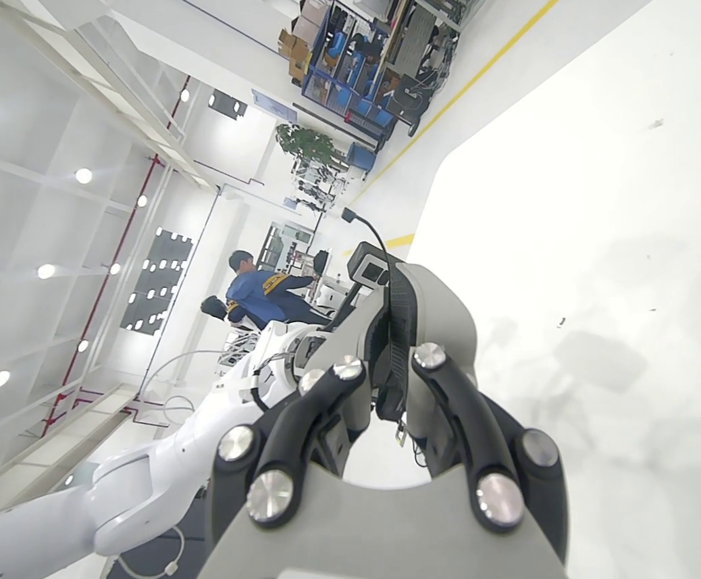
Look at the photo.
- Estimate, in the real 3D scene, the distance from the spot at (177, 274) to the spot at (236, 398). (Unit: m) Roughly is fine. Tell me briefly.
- As the crow flies, the spot at (177, 274) to the spot at (236, 398) is 7.0m.
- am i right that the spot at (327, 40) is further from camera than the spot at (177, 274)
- No
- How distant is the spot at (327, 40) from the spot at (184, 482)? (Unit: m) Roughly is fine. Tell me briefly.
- A straight line from the spot at (184, 482) to the spot at (327, 40) would be 5.2m long.
